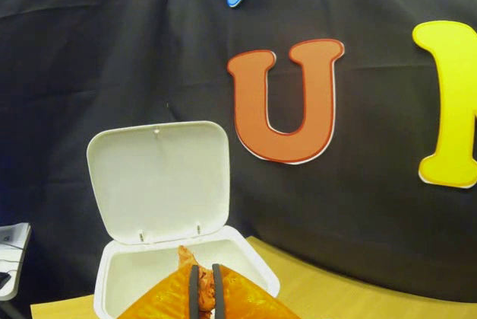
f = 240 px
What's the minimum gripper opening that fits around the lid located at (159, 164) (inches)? about 7.5 inches
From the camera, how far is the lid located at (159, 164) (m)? about 0.315 meters
